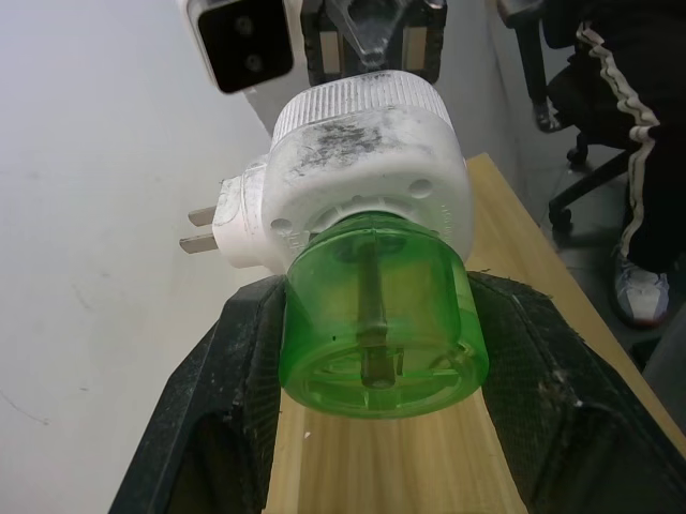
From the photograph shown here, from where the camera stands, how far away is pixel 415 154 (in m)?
0.090

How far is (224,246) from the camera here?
0.362ft

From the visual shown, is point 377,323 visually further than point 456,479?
No

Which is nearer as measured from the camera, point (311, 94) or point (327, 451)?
point (311, 94)

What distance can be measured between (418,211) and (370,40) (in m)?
0.063

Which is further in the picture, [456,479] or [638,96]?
[638,96]

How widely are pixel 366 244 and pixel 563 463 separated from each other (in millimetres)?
48

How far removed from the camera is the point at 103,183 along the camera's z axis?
12.75 inches

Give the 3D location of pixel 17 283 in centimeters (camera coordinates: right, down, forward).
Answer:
(-18.4, 1.7, 23.7)

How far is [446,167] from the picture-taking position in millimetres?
91

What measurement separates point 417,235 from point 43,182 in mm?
290

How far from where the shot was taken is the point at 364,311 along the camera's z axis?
74 mm

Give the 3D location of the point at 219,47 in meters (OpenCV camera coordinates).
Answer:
(-0.055, -0.091, 0.186)

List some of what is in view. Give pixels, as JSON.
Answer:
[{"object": "chair", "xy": [592, 191]}]

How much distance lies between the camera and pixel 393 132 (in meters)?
0.099

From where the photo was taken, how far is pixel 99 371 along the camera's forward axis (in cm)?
26.0

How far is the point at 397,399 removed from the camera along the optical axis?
0.088 meters
